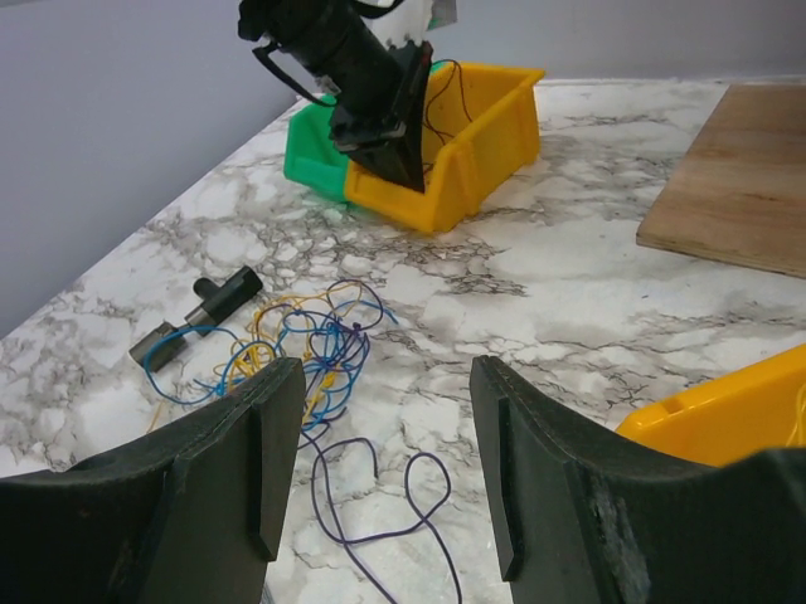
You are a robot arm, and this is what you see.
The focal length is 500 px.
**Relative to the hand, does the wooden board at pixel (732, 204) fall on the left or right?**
right

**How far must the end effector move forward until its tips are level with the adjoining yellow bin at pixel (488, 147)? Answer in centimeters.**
29.9 centimetres

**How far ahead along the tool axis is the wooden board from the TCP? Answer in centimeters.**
19.9 centimetres

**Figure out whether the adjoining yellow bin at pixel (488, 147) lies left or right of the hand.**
right

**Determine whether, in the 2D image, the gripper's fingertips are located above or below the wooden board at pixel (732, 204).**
below

